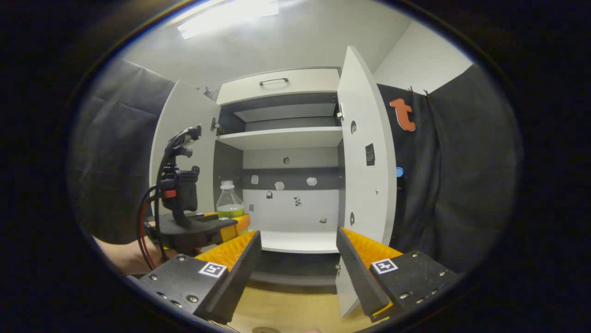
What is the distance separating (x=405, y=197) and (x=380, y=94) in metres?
0.828

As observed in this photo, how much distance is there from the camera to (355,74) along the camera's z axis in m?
0.225

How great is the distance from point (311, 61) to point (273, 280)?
243.9 centimetres

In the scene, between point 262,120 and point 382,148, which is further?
point 262,120

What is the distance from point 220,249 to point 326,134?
0.476 metres

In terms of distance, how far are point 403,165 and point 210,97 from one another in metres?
1.468

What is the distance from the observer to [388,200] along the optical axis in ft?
0.544

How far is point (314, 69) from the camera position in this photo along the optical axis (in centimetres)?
46.7

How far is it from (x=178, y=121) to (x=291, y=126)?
1.758 ft

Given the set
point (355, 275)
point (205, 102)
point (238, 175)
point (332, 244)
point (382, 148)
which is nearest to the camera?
point (355, 275)

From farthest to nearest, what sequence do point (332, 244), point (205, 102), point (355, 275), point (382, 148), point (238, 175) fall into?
point (238, 175) > point (332, 244) > point (205, 102) > point (382, 148) > point (355, 275)

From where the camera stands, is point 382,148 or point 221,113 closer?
point 382,148

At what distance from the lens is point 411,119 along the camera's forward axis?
2.355ft

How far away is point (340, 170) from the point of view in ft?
2.008

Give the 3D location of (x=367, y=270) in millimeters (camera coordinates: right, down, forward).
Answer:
(45, 72, 64)

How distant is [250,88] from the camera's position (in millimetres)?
479

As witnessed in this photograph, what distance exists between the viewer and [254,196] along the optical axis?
72.6 cm

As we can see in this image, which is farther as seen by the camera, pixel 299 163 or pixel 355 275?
pixel 299 163

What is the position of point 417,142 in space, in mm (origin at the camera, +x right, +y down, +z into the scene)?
(786, -204, 709)

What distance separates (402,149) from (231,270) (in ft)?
3.207

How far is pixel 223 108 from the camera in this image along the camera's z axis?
0.510 metres

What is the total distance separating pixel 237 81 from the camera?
493mm

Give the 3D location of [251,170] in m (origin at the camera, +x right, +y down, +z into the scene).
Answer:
(-0.226, 0.003, 0.732)
